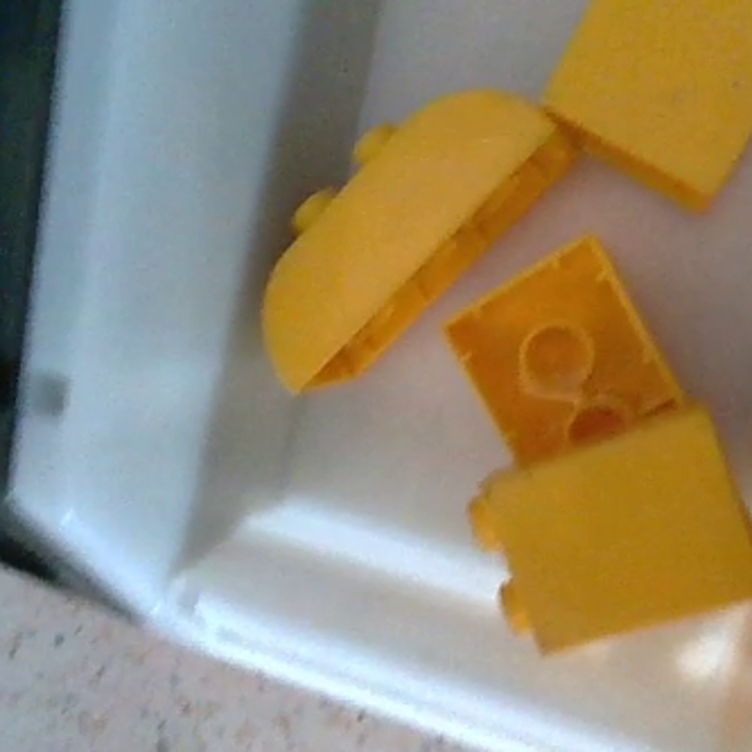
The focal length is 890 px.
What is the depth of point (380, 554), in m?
0.19
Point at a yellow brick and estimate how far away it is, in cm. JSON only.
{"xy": [558, 353], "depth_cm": 15.8}
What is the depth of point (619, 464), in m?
0.14
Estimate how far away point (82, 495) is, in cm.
12.9
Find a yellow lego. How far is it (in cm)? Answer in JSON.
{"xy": [448, 177], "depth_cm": 14.5}
